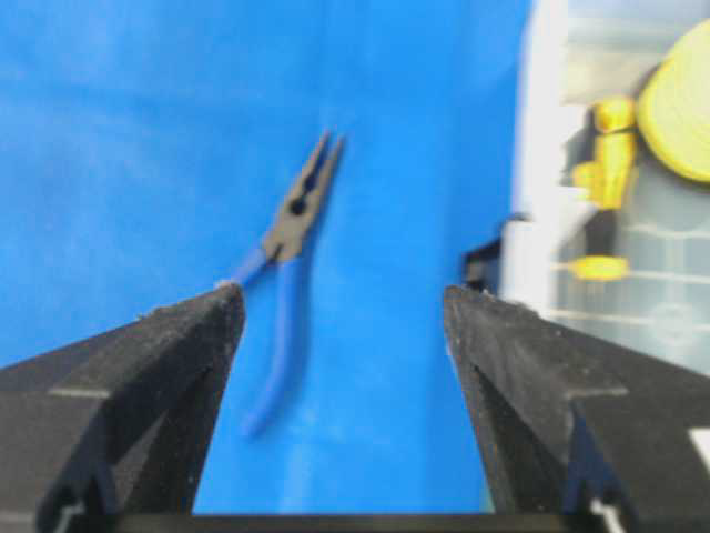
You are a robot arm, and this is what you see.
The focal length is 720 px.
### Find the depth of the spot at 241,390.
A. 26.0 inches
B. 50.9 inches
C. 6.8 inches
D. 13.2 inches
D. 13.2 inches

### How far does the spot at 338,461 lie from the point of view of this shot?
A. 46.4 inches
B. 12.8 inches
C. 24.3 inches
B. 12.8 inches

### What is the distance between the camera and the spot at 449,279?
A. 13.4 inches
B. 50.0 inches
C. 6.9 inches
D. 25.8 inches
A. 13.4 inches

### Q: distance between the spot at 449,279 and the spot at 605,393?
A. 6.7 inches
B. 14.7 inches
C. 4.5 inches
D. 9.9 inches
D. 9.9 inches

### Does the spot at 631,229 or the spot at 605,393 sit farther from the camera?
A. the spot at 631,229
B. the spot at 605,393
A. the spot at 631,229

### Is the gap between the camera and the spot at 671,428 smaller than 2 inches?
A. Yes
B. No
B. No

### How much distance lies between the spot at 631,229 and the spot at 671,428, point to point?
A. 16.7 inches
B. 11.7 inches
B. 11.7 inches

